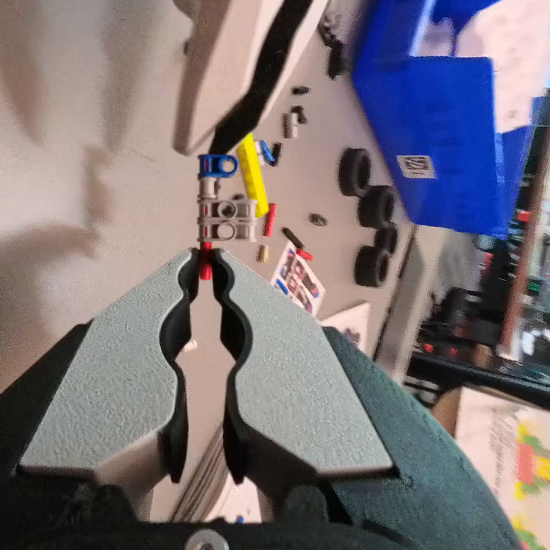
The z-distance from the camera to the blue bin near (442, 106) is 34.9 centimeters.
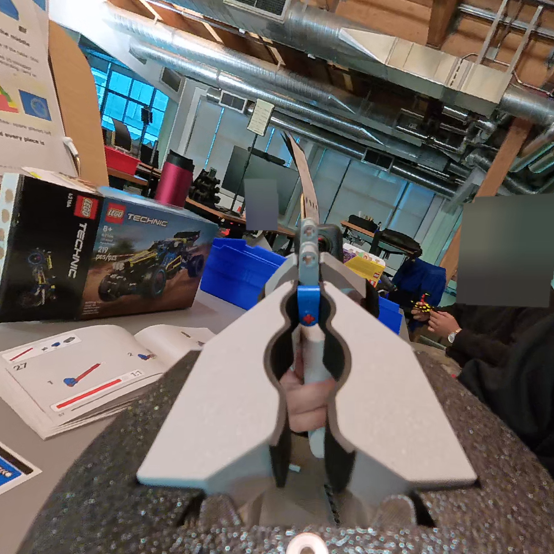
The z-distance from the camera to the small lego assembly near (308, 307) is 12.7 centimeters.
